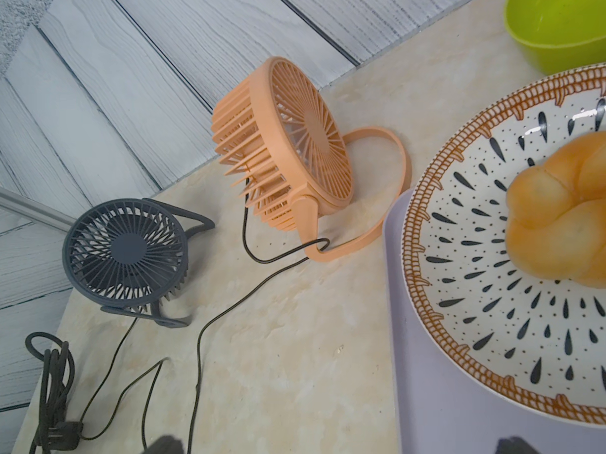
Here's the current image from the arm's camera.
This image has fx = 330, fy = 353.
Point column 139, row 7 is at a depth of 43 cm.
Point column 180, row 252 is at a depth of 42 cm.
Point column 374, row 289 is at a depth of 28 cm.
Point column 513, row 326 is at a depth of 19 cm.
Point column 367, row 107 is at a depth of 38 cm.
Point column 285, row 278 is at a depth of 36 cm.
